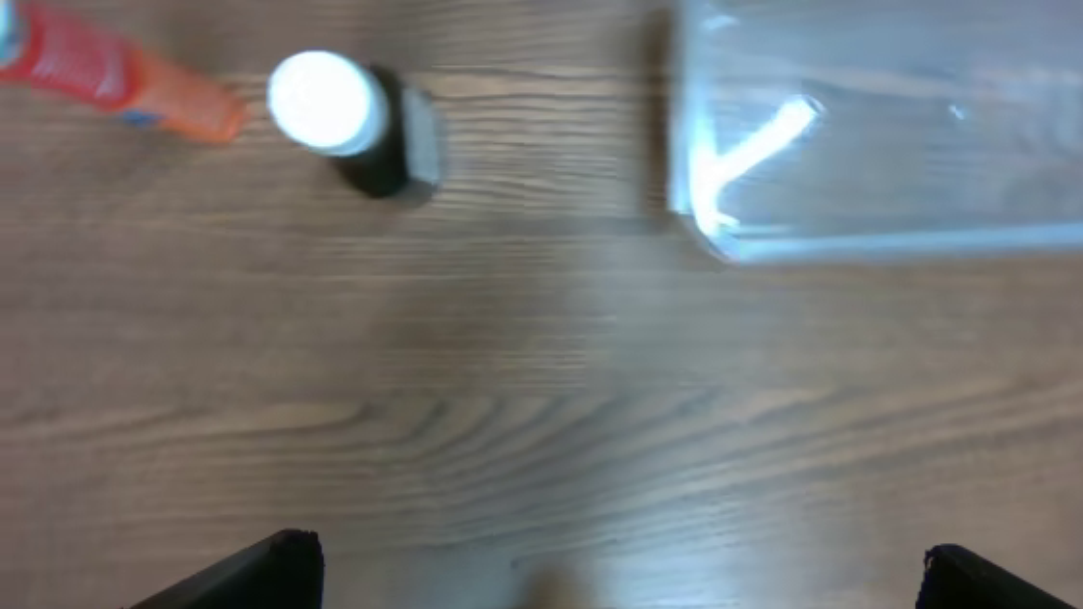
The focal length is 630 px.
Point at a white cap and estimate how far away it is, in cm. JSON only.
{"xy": [328, 103], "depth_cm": 19.4}
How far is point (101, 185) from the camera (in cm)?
29.6
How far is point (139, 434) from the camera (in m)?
0.315
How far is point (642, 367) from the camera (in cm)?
32.7
